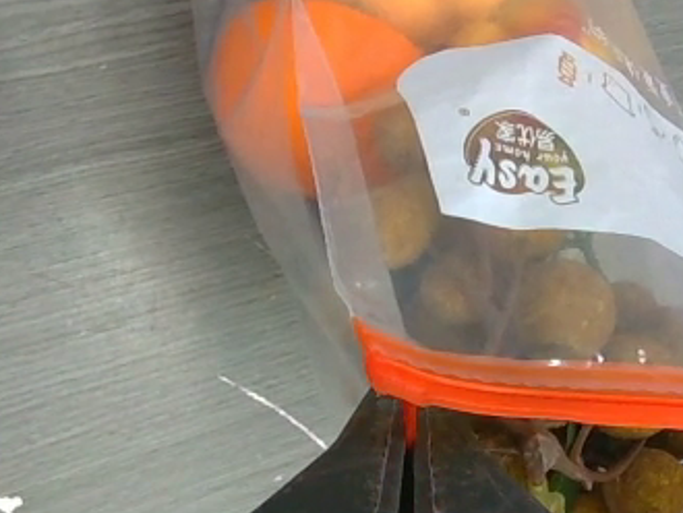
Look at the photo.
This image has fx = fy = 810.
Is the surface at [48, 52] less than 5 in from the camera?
no
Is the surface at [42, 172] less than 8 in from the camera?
no
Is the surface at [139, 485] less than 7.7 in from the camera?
no
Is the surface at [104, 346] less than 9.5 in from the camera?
no
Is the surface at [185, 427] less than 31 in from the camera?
yes
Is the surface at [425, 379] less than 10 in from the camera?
yes
